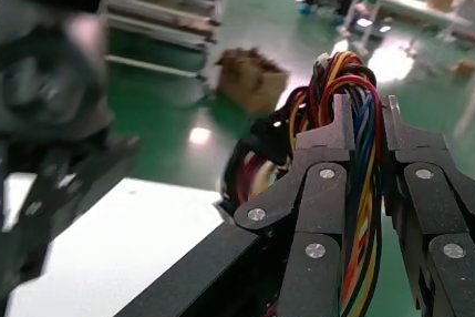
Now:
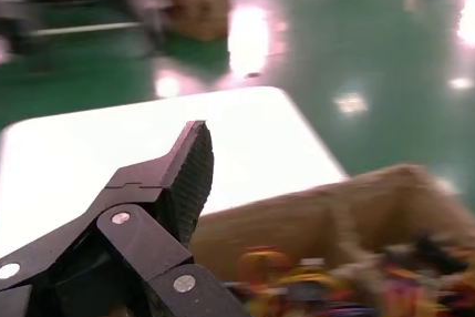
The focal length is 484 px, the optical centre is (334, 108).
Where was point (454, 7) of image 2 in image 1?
out of view
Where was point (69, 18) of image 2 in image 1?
[135, 49]
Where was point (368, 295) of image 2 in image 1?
out of view
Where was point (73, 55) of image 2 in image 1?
[123, 86]
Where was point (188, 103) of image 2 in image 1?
[196, 197]
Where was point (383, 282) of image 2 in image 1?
out of view
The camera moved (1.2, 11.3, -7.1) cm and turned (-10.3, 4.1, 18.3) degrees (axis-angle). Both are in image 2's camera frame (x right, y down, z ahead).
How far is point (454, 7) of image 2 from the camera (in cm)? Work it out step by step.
Same point in image 1: out of view, so can't triangulate
Depth by eye ≈ 419.3 cm
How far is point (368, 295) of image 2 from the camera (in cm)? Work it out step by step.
Same point in image 1: out of view, so can't triangulate
Depth by eye ≈ 36.1 cm
